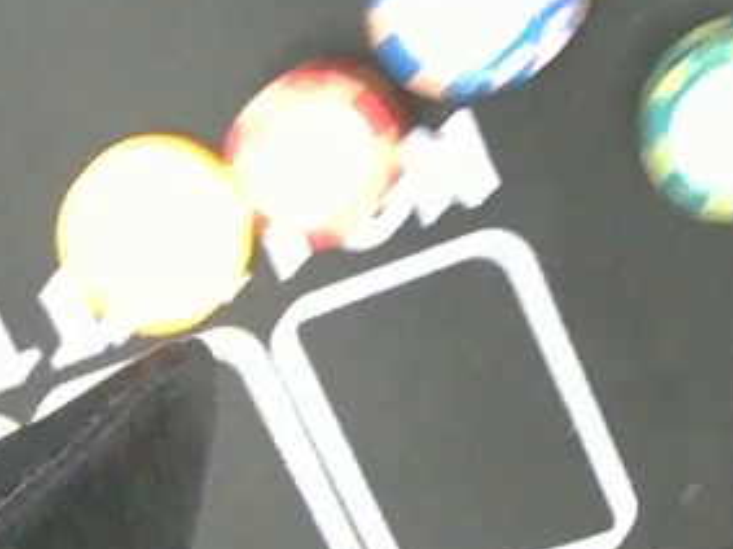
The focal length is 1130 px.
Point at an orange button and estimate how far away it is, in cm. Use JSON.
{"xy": [154, 229], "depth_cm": 29.5}
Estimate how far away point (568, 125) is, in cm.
28.0
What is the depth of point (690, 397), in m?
0.295
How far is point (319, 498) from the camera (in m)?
0.316
